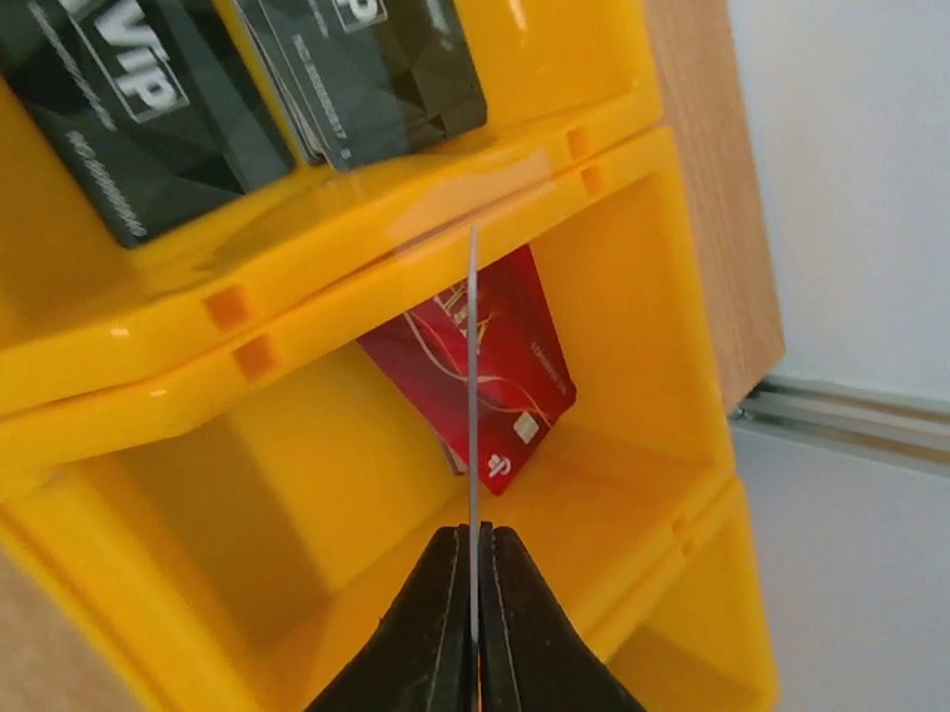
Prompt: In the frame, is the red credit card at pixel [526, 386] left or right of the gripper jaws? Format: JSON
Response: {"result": "right"}

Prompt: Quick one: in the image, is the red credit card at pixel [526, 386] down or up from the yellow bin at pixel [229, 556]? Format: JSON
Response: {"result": "up"}

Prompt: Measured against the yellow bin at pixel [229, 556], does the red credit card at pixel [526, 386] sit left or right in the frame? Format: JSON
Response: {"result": "right"}

